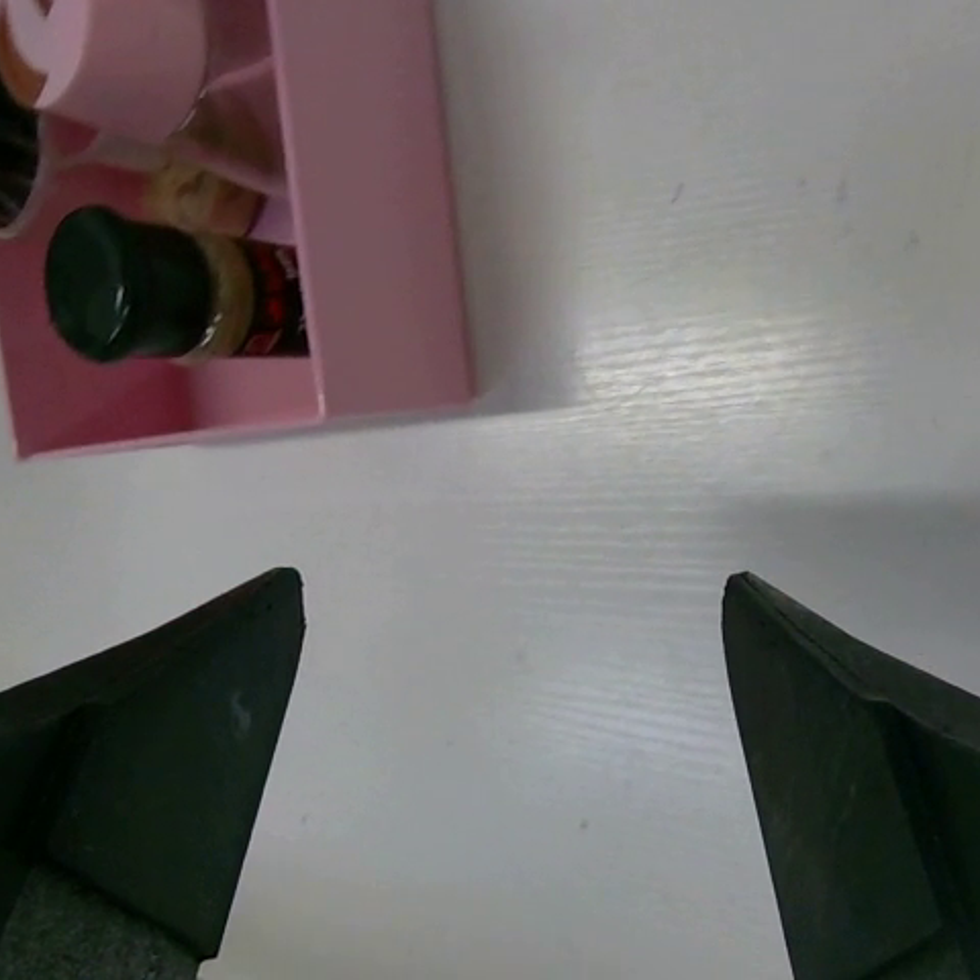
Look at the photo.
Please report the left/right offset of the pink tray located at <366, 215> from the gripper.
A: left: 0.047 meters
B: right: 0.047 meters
A

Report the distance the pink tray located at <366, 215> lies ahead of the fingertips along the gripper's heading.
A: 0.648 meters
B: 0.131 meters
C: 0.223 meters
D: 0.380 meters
B

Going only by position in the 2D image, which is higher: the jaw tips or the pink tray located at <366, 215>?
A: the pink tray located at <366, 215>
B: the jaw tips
A

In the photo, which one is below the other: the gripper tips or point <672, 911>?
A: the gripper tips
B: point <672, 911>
B

